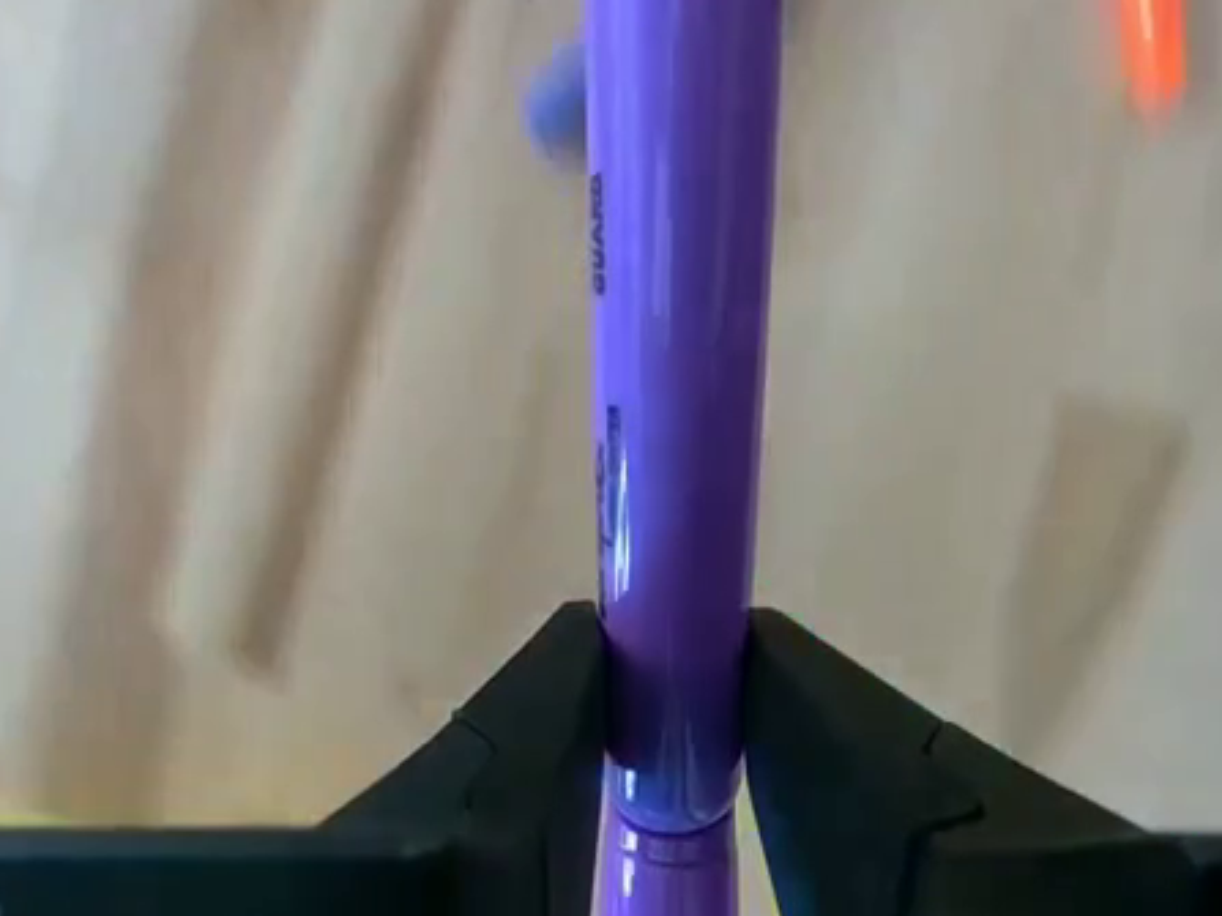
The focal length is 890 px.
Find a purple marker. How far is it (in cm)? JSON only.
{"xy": [684, 53], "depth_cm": 7.4}
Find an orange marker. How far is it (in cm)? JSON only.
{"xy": [1146, 58], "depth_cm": 21.3}
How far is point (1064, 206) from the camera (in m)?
0.216
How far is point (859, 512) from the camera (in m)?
0.225
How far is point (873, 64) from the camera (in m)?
0.226
